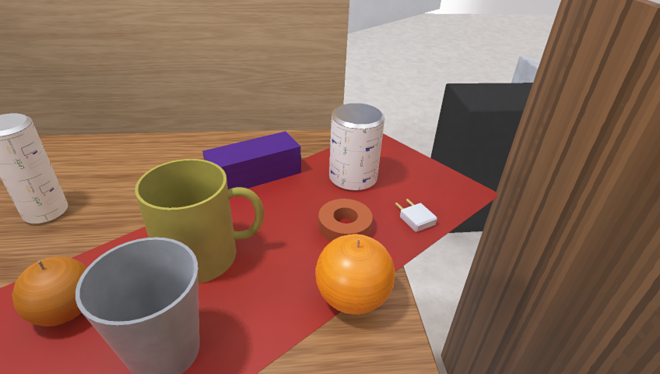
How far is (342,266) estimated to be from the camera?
0.399 meters

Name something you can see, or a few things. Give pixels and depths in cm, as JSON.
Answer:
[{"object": "can", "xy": [29, 171], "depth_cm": 48.9}, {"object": "mug", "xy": [197, 220], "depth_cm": 41.4}, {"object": "block", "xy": [258, 160], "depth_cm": 59.2}]

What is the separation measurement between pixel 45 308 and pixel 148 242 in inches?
4.61

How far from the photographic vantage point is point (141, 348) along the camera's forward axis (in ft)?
1.066

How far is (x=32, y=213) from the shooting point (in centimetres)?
51.7

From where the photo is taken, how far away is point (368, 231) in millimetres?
529

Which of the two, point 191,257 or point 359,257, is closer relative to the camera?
point 191,257

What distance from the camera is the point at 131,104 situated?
952 mm

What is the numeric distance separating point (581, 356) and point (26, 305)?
2.484 feet

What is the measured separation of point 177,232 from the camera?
416 mm

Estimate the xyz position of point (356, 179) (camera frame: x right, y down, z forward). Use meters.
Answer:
(0.039, -0.011, 0.596)

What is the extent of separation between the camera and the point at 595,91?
616mm

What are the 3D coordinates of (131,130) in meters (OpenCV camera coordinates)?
(-0.474, -0.135, 0.989)

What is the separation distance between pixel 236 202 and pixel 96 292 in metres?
0.254

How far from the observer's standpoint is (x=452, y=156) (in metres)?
1.569

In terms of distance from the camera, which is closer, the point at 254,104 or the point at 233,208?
the point at 233,208

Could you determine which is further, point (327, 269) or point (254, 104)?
point (254, 104)

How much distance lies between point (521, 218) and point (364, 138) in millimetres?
444
